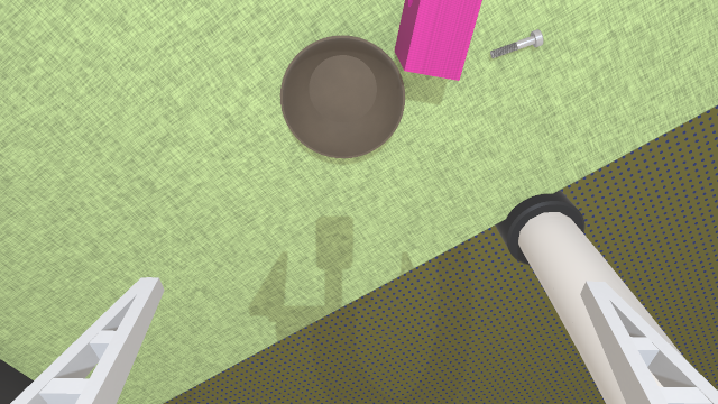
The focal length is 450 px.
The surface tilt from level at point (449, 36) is 0 deg.
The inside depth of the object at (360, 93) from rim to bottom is 4 centimeters.
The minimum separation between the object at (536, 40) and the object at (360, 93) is 9 centimeters.
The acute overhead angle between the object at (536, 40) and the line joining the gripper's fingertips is 19 deg.
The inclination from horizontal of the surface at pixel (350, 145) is 64 deg.
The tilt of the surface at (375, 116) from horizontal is 49 deg.
